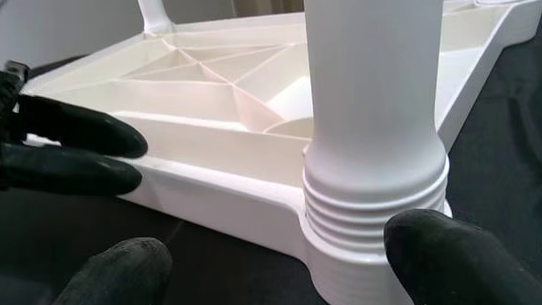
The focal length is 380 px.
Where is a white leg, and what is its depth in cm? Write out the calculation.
Pixel: (376, 158)
Endpoints: (307, 150), (444, 151)
Apparent span = √((444 - 307)² + (151 - 150)²) = 137 px
True span ≈ 4.2 cm
Distance = focal length × true span / apparent span = 380 × 4.2 / 137 = 11.6 cm
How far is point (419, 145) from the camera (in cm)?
11.1
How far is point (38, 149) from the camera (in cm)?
18.1
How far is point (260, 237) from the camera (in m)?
0.18
